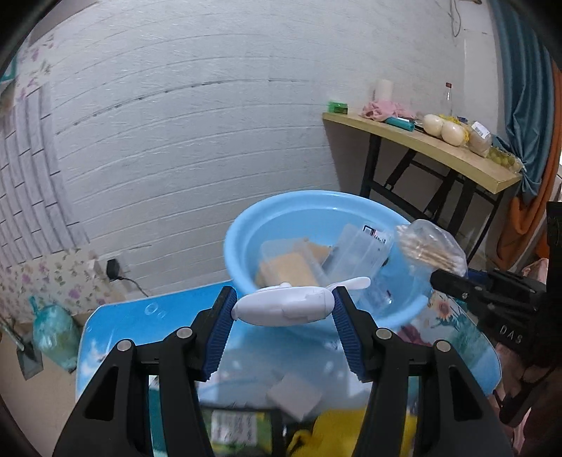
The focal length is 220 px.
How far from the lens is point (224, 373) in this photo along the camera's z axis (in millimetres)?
198

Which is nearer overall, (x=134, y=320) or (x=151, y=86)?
(x=134, y=320)

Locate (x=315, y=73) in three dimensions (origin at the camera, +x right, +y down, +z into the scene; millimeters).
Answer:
(107, -524, 549)

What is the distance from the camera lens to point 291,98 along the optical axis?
579 millimetres

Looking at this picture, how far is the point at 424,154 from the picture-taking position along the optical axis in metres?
0.36

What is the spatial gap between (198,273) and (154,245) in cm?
22.4

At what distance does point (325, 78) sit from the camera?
0.57m

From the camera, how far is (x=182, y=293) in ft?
0.95

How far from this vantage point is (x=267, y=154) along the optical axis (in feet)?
2.18

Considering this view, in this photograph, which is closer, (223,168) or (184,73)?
(184,73)

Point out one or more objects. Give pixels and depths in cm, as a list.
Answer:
- basin (246,225): 28.0 cm
- white fan (281,307): 11.2 cm

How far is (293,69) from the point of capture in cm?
52.2

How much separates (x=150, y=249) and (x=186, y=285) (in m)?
0.23

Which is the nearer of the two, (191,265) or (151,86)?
(151,86)

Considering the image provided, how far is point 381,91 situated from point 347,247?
2.278ft

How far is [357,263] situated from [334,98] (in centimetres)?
65.2

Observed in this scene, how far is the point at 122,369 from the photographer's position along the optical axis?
47 mm

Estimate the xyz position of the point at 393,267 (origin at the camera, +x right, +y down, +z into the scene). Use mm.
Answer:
(161, 47, 280)
